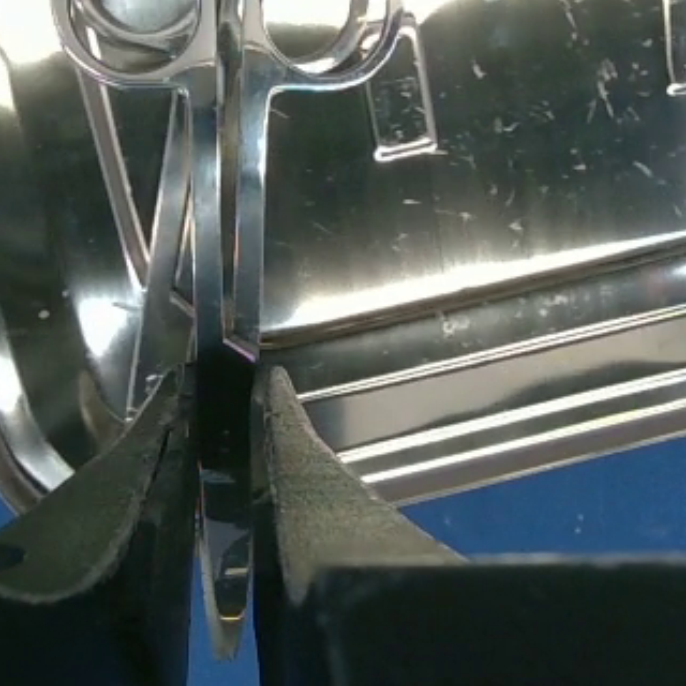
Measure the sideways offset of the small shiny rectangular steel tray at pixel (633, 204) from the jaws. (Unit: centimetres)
8 to the right
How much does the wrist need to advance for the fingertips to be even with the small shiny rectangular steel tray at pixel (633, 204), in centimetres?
4
